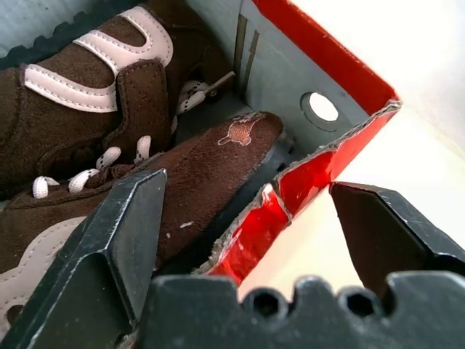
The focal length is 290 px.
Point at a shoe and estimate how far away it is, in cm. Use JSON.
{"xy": [117, 87], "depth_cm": 12.2}
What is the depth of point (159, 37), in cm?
13.1
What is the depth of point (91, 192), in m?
0.12
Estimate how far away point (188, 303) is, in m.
0.05
